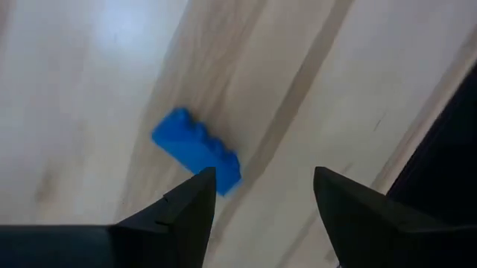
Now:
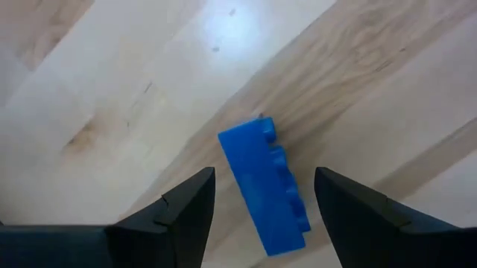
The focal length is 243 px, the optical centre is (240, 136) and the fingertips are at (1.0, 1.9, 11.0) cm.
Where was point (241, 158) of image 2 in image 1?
[177, 146]
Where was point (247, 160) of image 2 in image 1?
[182, 146]
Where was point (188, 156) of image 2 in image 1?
[139, 160]
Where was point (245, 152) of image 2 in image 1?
[178, 141]
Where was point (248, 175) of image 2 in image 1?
[187, 155]
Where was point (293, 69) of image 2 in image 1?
[182, 62]
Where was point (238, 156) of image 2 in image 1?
[174, 146]
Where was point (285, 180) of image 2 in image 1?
[211, 146]
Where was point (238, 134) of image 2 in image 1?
[165, 129]
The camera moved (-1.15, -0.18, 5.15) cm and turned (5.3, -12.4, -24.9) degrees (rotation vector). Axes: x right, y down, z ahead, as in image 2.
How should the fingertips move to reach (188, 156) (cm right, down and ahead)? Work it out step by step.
In image 1: (139, 160)
Lens distortion: small
With the camera's turn undone = (139, 160) rotated by (-5.3, 12.4, 24.9) degrees = (189, 149)
Shift in y = 149 − 156 = -7 px, too small to triangulate
Estimated depth ≈ 13.8 cm
Right of the camera = (x − centre x) × depth / focal length = (188 − 240) × 13.8 / 243 = -3.0 cm
Down from the camera = (y − centre y) × depth / focal length = (156 − 136) × 13.8 / 243 = 1.1 cm
From the fingertips = (right, down, depth) − fingertips = (-3.0, 1.1, 13.8) − (1.0, 1.9, 11.0) = (-4.0, -0.8, 2.8) cm
Between the fingers? no
